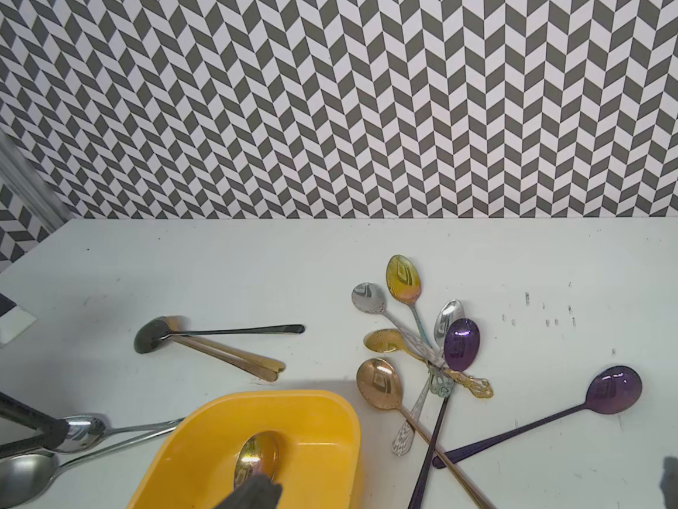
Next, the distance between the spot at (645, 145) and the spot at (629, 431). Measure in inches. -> 13.5 in.
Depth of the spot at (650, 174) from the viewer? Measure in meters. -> 0.453 m.
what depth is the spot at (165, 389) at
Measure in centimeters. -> 48.9 cm.
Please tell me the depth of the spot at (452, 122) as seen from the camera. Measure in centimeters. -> 50.6 cm.
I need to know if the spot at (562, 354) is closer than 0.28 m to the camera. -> No.
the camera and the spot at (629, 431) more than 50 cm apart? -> No.
